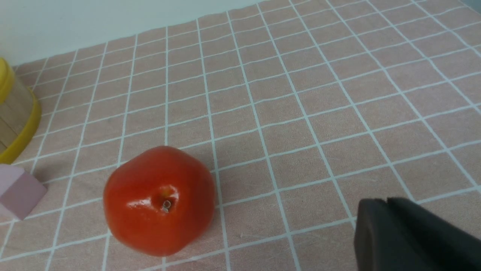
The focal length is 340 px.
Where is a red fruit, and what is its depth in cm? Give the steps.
Position in the image: (159, 192)
Edges: (111, 231), (209, 172)
Apparent size = √((209 - 111)² + (231 - 172)²) = 114 px
True size ≈ 7.7 cm
Depth = focal length · true size / apparent size = 340 · 7.7 / 114 = 23.0 cm
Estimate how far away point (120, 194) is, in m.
0.221
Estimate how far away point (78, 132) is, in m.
0.390
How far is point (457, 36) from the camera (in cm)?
38.5
